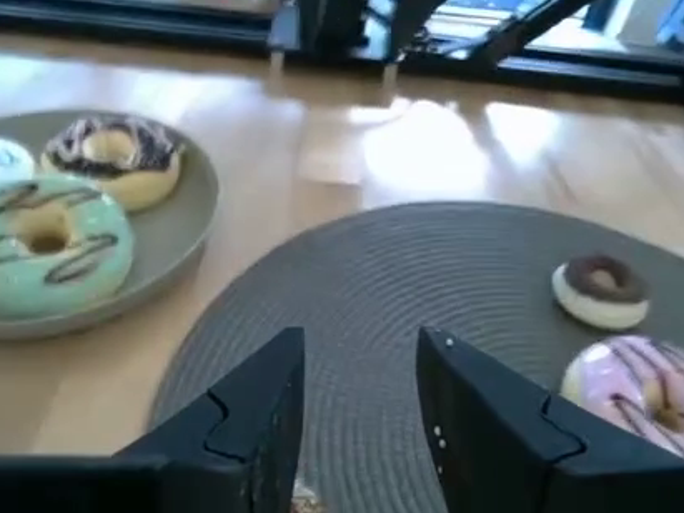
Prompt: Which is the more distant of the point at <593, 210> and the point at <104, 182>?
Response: point at <593, 210>

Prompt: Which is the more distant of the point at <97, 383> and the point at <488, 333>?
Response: point at <488, 333>

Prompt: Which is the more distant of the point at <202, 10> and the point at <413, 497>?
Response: point at <202, 10>

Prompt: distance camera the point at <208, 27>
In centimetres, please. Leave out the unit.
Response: 51

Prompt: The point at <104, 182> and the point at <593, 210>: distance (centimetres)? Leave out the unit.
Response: 32

